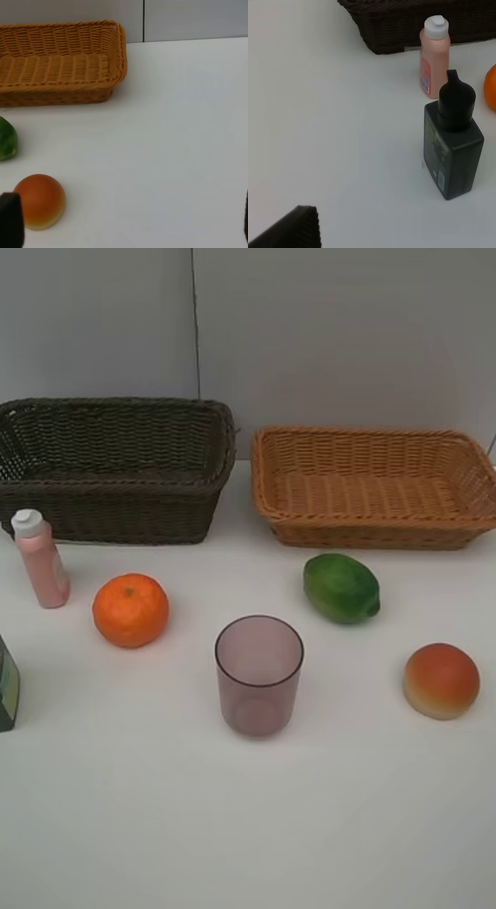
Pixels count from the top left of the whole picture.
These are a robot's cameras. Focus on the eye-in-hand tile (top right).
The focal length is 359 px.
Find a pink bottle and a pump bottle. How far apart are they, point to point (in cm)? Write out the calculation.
Pink bottle: at (433, 56), depth ≈ 42.2 cm
Pump bottle: at (452, 146), depth ≈ 30.0 cm
Gap across the image ≈ 9.9 cm
Depth gap = 42.2 − 30.0 = 12.2 cm
Straight-line distance = √(gap across the image² + depth gap²) = √(9.9² + 12.2²) = 15.7 cm
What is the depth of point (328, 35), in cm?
55.5
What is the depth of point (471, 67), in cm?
50.9
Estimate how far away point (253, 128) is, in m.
0.444
